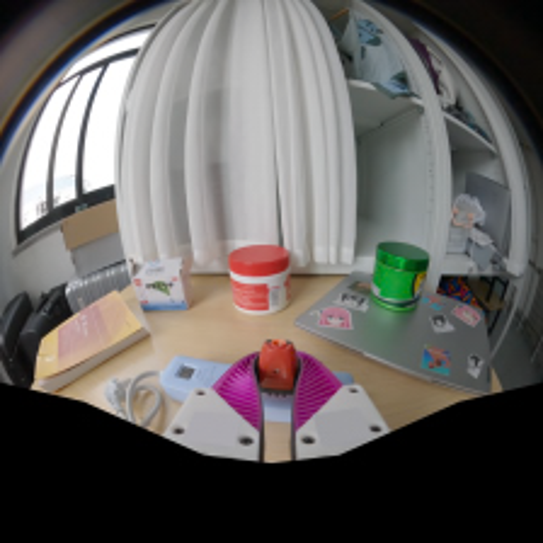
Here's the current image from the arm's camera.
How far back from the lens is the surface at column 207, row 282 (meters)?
0.440
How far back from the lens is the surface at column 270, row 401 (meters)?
0.154
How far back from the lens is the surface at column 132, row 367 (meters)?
0.212
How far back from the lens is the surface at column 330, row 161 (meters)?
0.310
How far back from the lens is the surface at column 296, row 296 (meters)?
0.373
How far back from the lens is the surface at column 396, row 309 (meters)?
0.278
